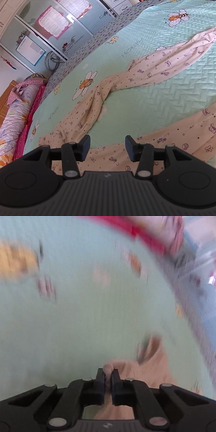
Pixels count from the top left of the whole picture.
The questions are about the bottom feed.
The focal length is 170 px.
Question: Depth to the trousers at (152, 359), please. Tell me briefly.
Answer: Roughly 36.3 centimeters.

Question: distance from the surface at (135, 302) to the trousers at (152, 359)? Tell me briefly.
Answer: My estimate is 17.0 centimeters.

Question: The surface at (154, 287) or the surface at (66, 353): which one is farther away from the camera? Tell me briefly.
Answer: The surface at (154, 287), it's more distant.

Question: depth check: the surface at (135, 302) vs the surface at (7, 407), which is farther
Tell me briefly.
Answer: I think the surface at (135, 302).

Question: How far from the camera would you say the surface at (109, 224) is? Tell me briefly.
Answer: Around 57.5 centimeters.

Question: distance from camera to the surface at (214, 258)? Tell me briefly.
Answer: 184.6 centimeters or so.

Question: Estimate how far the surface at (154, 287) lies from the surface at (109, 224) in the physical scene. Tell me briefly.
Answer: Around 31.0 centimeters.

